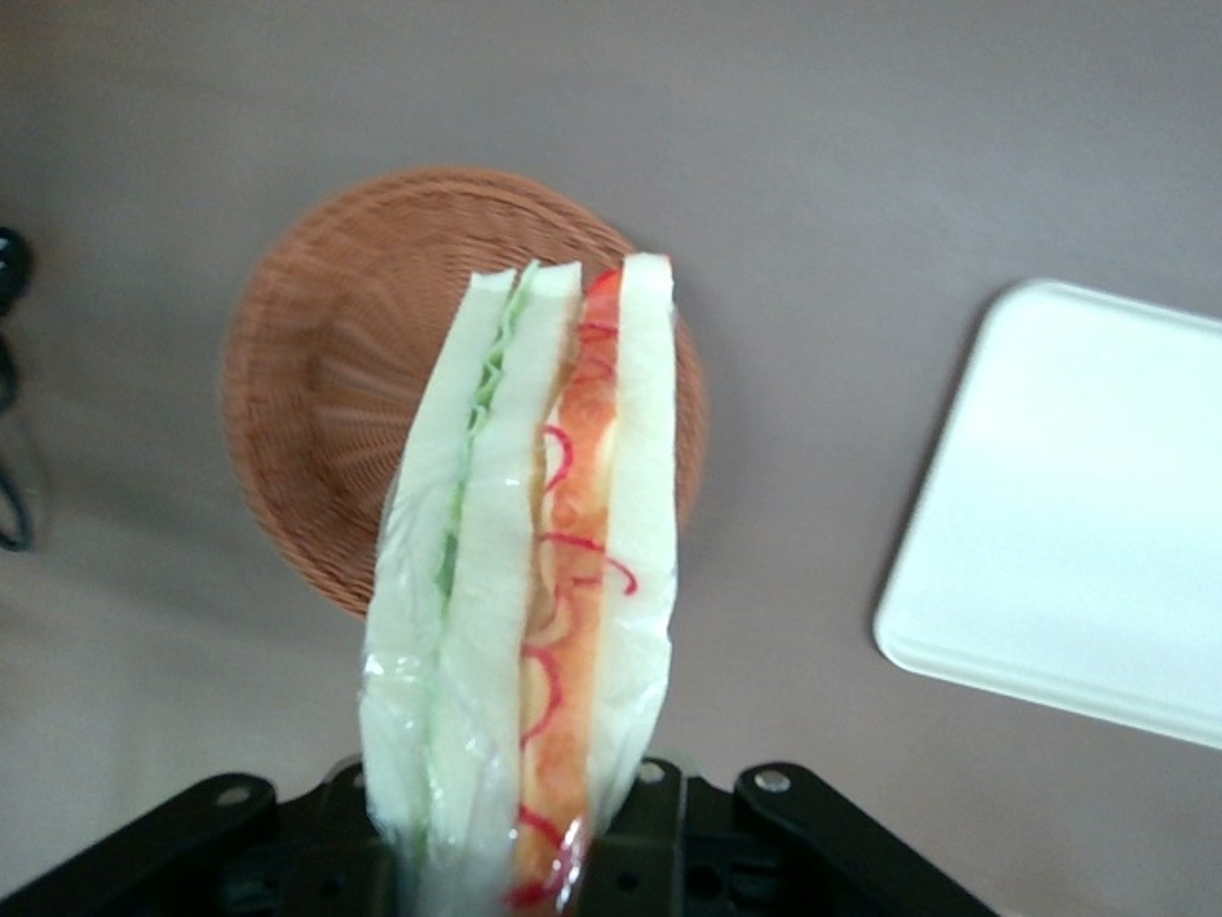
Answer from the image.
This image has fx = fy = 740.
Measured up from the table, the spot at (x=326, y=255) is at 34 mm.
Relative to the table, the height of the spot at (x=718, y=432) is 0 mm.
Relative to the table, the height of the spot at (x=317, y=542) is 39 mm.
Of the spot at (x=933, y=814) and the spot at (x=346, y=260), the spot at (x=346, y=260) is higher.
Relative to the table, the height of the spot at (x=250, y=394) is 44 mm.
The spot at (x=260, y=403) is 39 mm above the table.
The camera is 476 mm above the table.
